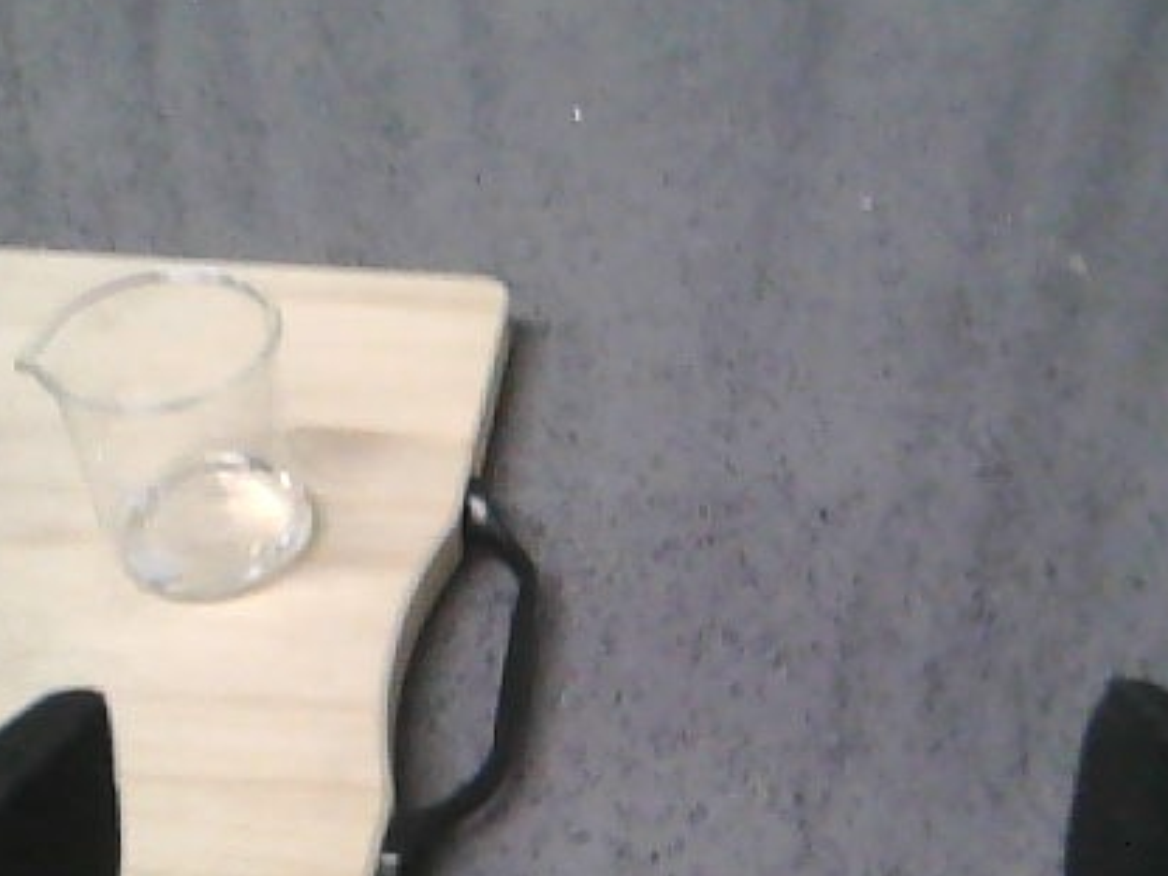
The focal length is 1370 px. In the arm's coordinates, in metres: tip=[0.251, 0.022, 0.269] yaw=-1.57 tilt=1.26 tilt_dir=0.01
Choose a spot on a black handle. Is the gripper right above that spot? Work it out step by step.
Black handle: at (419, 829)
Spot straight below the gripper: below the image
Offset right in the image ≈ -0.044 m
Offset up in the image ≈ 0.087 m
Image right, in the arm's axes = (cos(yaw), sin(yaw)) = (cos(-1.57), sin(-1.57)) = (0.001, -1.000)
Image up, in the arm's axes = (-sin(yaw), cos(yaw)) = (1.000, 0.001)
Move = offset right * image right + offset up * image up = -0.044 * (0.001, -1.000) + 0.087 * (1.000, 0.001) = (0.087, 0.044) m
New position = tip + move = (0.251, 0.022) + (0.087, 0.044) = (0.338, 0.066) m
Distance to move = sqrt(0.087^2 + 0.044^2) = 0.097 m
Lined up (within 0.02 m)? 0.097 >= 0.02, so no
